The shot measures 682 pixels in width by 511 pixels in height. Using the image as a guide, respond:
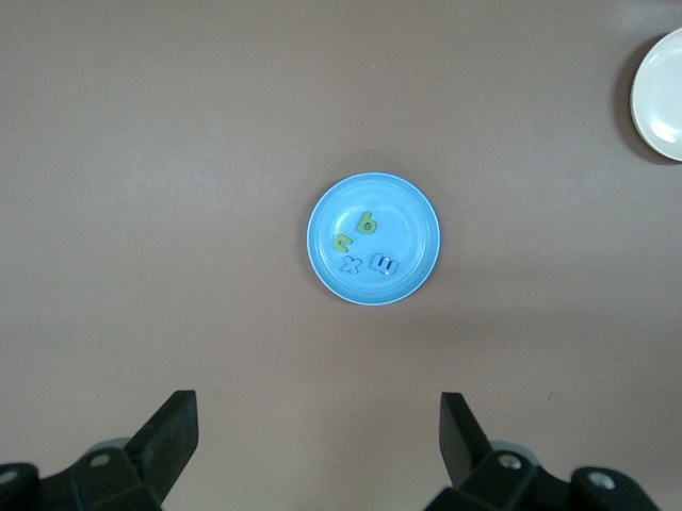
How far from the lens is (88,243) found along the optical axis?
24.85 inches

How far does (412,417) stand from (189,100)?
2.000 ft

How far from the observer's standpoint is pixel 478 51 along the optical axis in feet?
2.04

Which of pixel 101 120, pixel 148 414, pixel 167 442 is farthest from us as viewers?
pixel 148 414

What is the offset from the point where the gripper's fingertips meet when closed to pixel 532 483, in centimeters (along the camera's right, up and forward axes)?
(5.5, 0.9, -6.6)

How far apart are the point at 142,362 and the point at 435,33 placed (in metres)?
0.68

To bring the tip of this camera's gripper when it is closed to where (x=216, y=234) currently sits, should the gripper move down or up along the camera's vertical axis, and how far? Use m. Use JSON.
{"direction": "up", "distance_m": 0.101}

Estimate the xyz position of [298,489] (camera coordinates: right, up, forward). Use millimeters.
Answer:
(-76, -382, 683)

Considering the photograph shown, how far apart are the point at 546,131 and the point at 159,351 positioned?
2.292 ft

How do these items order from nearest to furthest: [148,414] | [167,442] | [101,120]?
[167,442] → [101,120] → [148,414]

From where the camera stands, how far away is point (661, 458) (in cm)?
69.8

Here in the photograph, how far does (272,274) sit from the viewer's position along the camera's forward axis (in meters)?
0.65

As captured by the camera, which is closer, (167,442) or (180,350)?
(167,442)

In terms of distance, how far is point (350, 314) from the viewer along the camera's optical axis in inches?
25.80

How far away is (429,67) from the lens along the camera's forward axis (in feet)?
2.04

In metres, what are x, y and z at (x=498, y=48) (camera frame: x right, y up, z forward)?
(0.234, 0.322, 0.623)

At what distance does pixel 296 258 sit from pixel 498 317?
13.24 inches

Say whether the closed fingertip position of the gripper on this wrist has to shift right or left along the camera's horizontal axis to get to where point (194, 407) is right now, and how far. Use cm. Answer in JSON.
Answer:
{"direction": "left", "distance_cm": 4.5}

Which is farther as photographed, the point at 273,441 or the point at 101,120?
the point at 273,441

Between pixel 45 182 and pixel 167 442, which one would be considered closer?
pixel 167 442

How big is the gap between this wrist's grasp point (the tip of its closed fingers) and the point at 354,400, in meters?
0.53

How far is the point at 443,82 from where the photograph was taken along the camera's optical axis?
24.62 inches

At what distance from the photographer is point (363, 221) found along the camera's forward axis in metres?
0.64

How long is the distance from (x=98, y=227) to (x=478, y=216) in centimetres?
58.9

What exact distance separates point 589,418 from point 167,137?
81.7cm

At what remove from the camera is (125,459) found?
10.6 centimetres

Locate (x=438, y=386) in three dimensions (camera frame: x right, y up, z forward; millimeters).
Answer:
(153, -207, 672)
